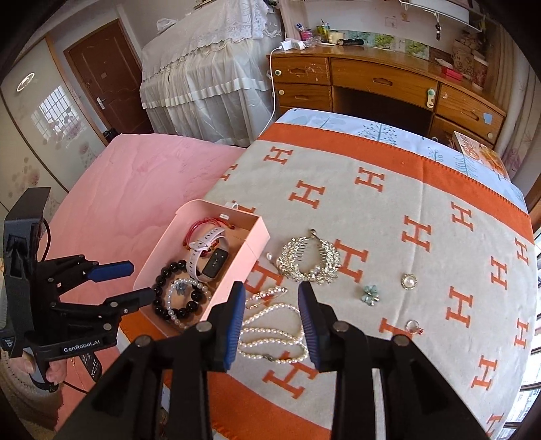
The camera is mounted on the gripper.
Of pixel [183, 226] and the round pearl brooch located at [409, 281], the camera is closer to the round pearl brooch located at [409, 281].
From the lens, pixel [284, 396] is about 17.2 cm away.
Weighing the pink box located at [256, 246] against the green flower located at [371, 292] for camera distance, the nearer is the green flower.
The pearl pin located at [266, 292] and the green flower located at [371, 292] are 12.2 cm apart.
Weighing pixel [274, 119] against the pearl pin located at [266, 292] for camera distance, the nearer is the pearl pin located at [266, 292].
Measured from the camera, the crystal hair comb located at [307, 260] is 25.0 cm away.
